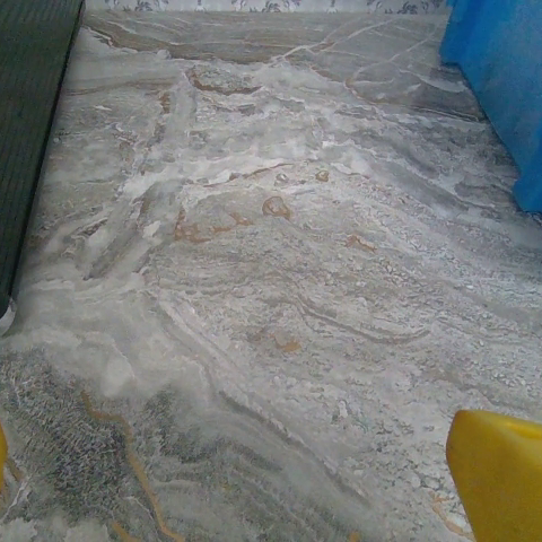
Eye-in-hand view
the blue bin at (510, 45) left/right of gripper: Right.
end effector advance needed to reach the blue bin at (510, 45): 189 mm.
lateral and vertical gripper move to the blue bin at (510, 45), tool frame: 149 mm right, 80 mm up.
